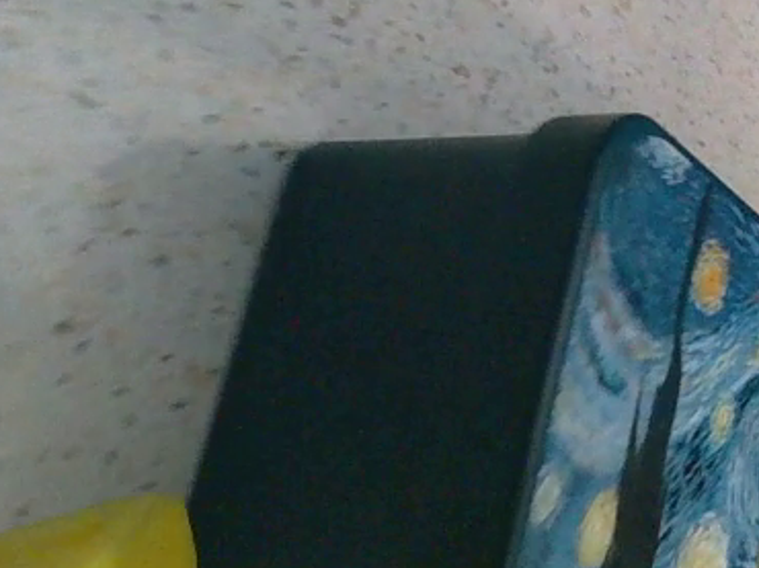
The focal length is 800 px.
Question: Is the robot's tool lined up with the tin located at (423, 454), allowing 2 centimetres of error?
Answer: Yes

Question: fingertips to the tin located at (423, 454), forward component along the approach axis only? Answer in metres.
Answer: 0.018 metres forward.

